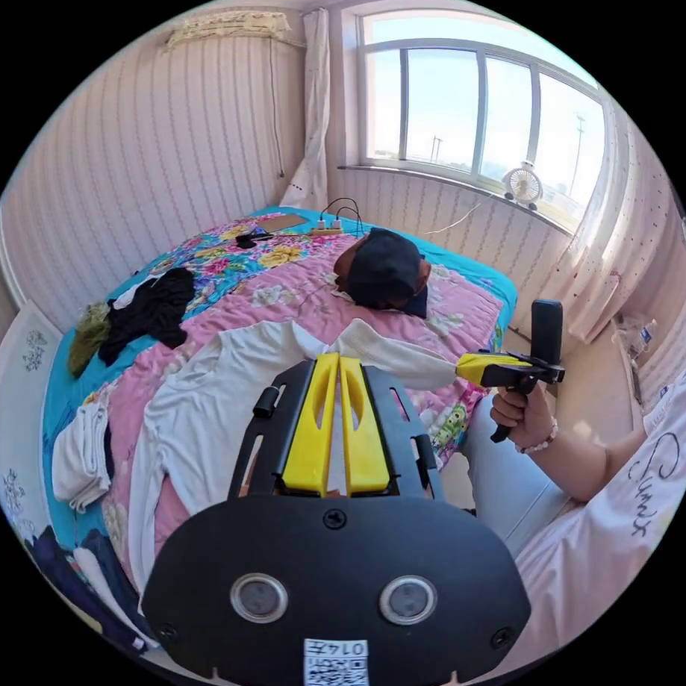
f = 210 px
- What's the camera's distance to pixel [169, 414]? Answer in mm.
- 466 millimetres
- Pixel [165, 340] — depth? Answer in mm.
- 656 millimetres
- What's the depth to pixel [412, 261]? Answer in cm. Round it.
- 70 centimetres
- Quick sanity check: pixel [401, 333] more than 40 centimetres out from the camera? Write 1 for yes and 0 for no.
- 1
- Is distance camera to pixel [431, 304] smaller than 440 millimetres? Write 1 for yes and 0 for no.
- 0
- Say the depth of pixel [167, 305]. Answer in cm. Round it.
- 78 centimetres
